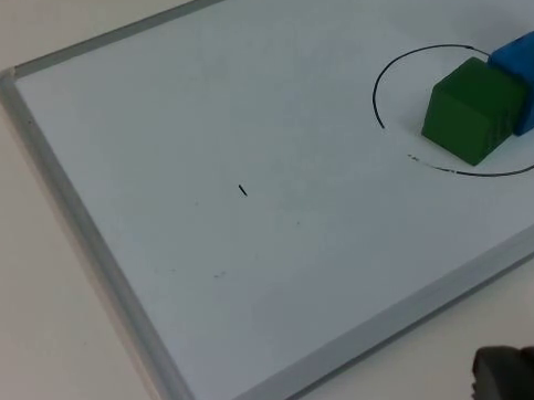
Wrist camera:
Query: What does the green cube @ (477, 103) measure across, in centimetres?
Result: Around 7.0 cm across.
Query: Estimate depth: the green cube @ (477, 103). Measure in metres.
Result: It's about 0.485 m away.
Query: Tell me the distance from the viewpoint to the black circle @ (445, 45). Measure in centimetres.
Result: The depth is 60.4 cm.
